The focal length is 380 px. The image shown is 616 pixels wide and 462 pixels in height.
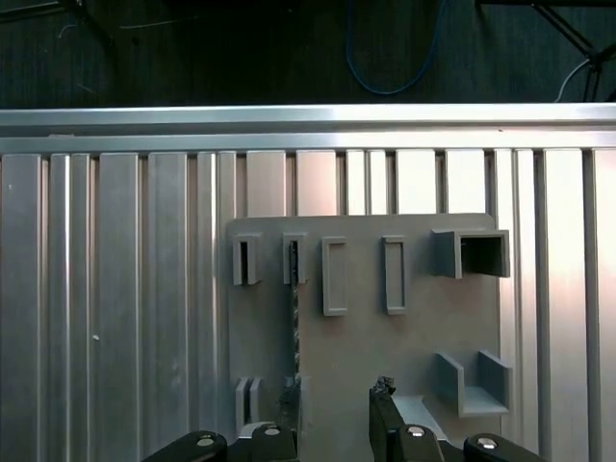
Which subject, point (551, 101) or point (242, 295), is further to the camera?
point (551, 101)

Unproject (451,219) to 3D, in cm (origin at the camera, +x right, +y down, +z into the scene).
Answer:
(11.4, -1.3, 29.9)

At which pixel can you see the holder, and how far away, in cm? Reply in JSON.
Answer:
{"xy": [449, 381], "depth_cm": 27.2}

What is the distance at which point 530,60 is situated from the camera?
3.645ft

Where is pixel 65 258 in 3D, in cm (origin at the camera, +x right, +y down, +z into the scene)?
(-19.3, 1.8, 30.3)

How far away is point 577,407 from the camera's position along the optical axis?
30.0cm

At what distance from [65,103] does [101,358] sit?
108.8 cm

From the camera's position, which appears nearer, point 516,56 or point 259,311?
point 259,311

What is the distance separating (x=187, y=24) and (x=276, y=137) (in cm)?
102.9

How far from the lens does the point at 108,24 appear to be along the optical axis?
3.663 feet

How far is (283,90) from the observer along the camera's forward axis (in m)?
1.106

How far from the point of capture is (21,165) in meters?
0.305

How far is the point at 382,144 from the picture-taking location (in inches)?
12.02

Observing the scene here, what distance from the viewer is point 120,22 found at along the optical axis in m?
1.116

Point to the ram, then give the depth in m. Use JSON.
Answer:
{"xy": [295, 332], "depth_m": 0.287}

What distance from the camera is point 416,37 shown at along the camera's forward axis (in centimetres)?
111.7

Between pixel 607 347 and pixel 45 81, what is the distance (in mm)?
1410

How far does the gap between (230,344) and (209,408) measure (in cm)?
5.6
